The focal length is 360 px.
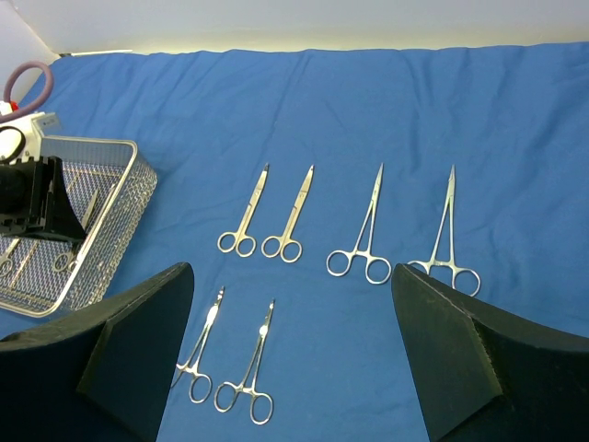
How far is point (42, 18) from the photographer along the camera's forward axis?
2.407 feet

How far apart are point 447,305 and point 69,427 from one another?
9.0 cm

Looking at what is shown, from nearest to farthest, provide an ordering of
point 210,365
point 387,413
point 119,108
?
point 387,413 → point 210,365 → point 119,108

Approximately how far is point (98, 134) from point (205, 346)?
17.23 inches

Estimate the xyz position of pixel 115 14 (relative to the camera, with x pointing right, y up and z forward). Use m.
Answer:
(-0.329, 0.382, 0.666)

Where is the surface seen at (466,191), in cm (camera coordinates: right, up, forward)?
(19.8, 3.3, 41.2)

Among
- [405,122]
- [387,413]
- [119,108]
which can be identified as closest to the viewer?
[387,413]

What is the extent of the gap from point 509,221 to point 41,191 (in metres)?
0.536

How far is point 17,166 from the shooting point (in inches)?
16.81

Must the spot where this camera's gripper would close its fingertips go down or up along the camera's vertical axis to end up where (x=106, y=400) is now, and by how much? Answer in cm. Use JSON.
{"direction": "down", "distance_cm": 2.3}

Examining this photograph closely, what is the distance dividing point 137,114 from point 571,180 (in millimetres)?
632

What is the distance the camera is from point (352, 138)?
0.486m

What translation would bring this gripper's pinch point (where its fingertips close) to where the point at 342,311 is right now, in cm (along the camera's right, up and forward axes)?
(5.6, -7.9, 23.7)

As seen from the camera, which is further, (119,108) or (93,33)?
(93,33)

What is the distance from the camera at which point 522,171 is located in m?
0.405

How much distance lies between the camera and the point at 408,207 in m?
0.421

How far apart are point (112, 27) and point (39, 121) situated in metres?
0.358

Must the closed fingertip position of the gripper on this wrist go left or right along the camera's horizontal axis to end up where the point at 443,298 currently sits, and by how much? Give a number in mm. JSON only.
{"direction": "right", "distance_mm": 44}

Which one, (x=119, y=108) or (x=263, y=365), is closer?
(x=263, y=365)

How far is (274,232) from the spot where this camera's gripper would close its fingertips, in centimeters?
30.2

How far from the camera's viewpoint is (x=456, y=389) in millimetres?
89

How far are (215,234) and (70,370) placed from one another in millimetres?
406

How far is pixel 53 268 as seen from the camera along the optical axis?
512 millimetres

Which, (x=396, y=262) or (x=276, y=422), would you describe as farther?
(x=396, y=262)

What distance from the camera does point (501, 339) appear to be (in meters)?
0.070

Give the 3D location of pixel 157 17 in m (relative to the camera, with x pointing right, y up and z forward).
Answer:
(-0.243, 0.364, 0.646)

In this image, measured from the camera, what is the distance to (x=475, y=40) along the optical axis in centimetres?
51.7
